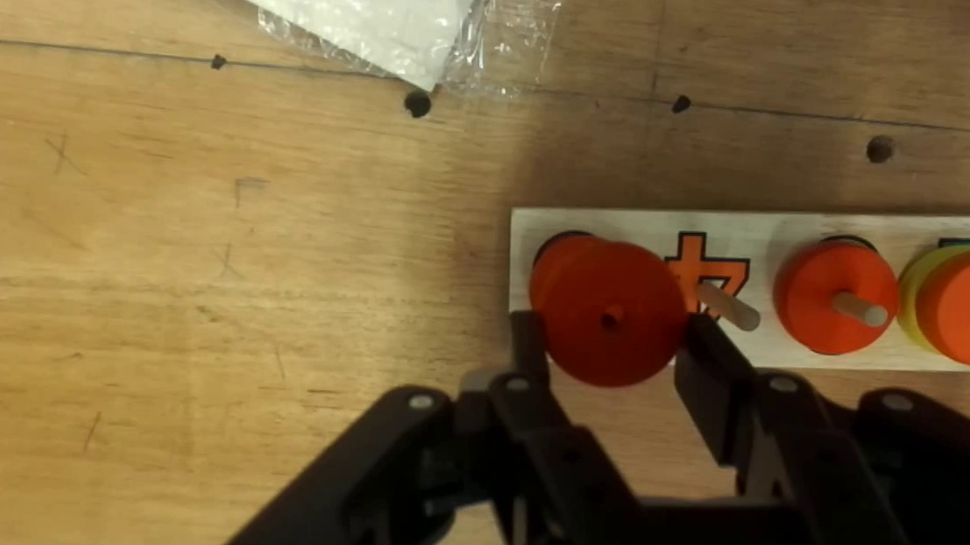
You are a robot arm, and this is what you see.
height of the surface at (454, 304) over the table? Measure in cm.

0.0 cm.

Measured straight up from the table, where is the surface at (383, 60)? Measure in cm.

1.7 cm.

